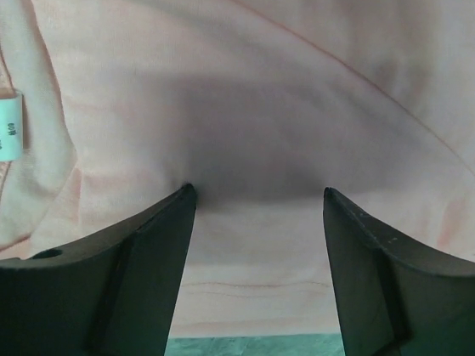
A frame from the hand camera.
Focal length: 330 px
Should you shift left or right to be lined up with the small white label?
left
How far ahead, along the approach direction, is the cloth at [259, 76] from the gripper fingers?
approx. 0.021 m
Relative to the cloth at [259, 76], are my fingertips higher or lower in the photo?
lower
